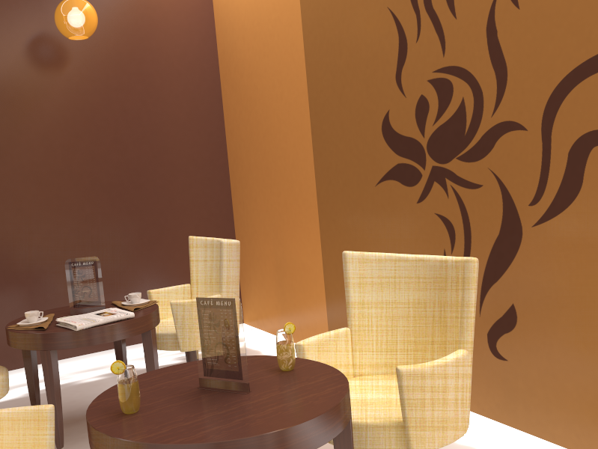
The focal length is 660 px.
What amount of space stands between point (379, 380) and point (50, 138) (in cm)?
348

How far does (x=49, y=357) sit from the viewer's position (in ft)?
11.3

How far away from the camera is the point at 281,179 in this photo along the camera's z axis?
5010mm

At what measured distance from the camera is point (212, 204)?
19.1 ft

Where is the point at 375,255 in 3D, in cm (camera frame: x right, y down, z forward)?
(34, 14, 301)

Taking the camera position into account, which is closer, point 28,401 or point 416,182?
point 416,182

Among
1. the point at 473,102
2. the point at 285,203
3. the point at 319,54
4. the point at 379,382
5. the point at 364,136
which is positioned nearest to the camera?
the point at 379,382

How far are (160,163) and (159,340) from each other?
1.89 m

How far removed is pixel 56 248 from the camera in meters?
5.15

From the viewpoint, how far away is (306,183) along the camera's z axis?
15.3 ft

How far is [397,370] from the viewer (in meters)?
2.34

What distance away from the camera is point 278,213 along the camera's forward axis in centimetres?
511

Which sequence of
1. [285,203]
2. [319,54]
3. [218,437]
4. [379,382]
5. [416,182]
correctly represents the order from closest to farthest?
1. [218,437]
2. [379,382]
3. [416,182]
4. [319,54]
5. [285,203]

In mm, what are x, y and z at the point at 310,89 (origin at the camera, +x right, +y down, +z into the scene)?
(79, -905, 4471)

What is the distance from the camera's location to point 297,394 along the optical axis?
2.12m

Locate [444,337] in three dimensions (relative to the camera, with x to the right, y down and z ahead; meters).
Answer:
(0.61, 0.47, 2.79)

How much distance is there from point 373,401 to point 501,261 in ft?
3.19

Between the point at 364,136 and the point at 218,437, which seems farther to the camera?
the point at 364,136

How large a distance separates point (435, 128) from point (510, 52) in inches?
23.3

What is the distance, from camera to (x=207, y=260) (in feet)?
15.5

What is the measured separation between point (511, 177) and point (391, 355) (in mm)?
956

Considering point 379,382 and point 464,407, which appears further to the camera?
point 379,382

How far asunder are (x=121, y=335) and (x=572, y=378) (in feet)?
7.29
